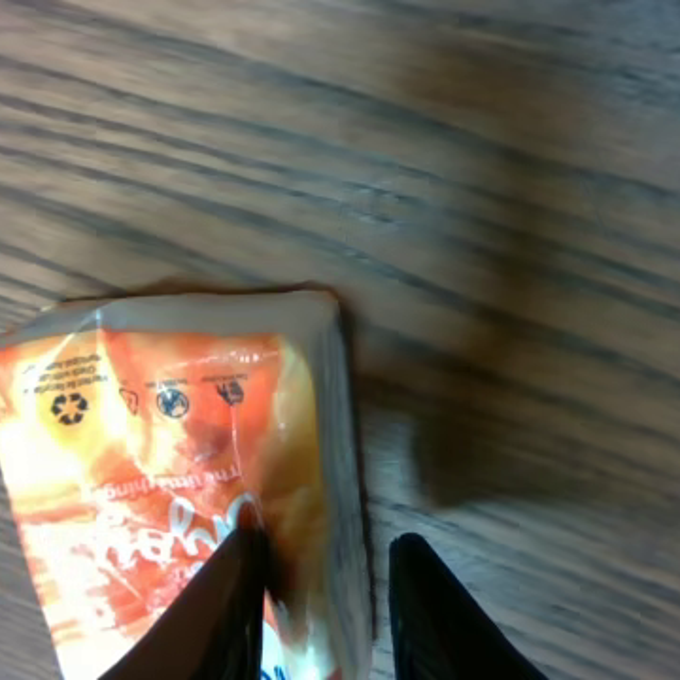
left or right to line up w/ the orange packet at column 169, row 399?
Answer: Should be left.
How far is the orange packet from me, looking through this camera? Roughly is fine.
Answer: Estimated at 0.09 m.
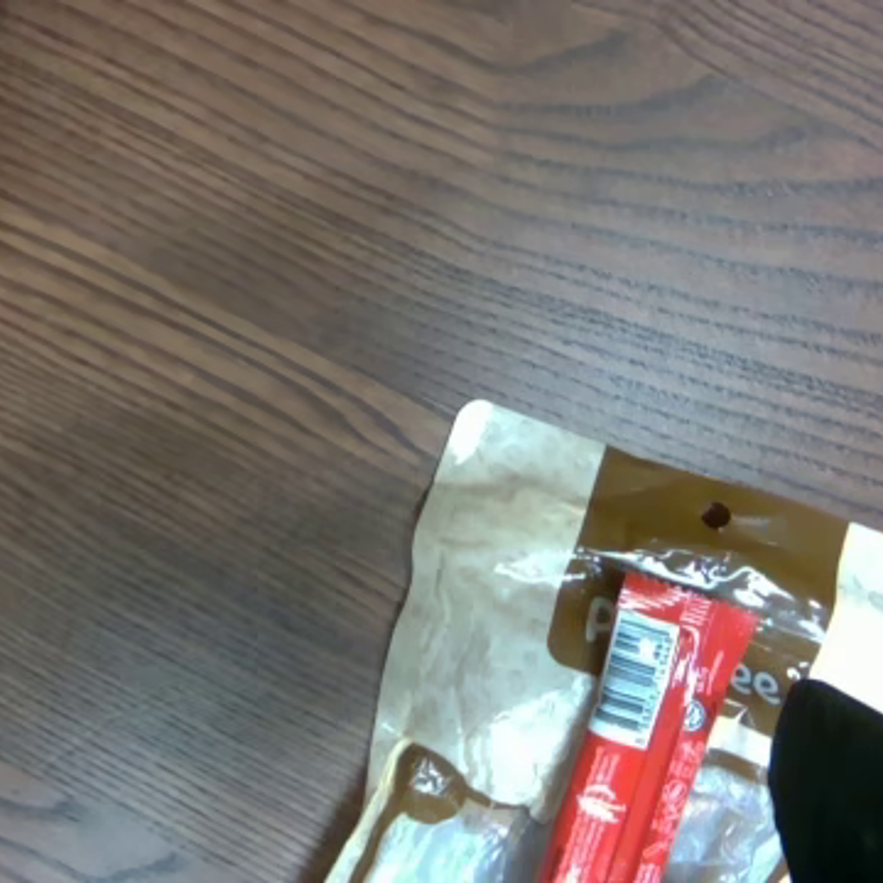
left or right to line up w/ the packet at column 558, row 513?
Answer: Should be right.
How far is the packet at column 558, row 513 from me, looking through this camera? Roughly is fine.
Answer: Estimated at 0.23 m.
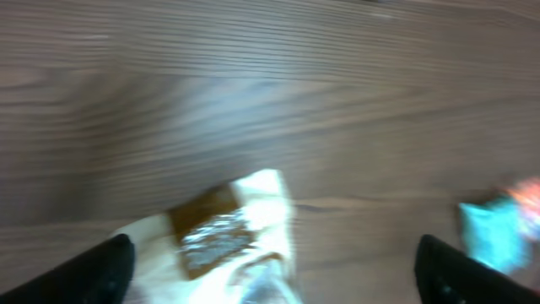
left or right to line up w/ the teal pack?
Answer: Should be right.
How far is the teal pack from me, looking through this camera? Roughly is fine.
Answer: Estimated at 0.35 m.
